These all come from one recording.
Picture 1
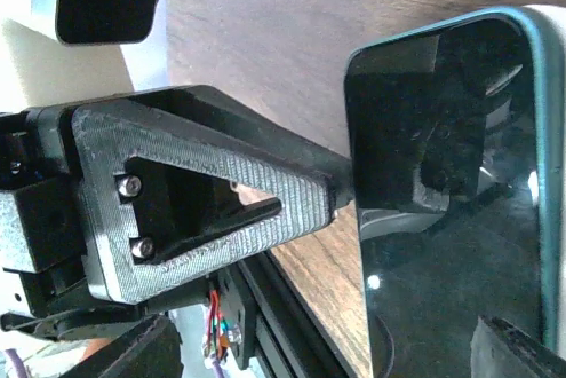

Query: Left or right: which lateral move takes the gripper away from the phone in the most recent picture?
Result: left
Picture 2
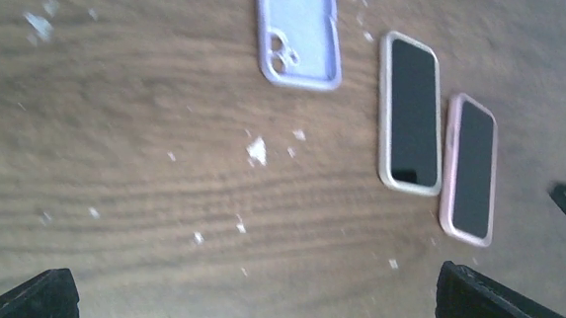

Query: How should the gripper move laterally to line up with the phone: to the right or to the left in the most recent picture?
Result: right
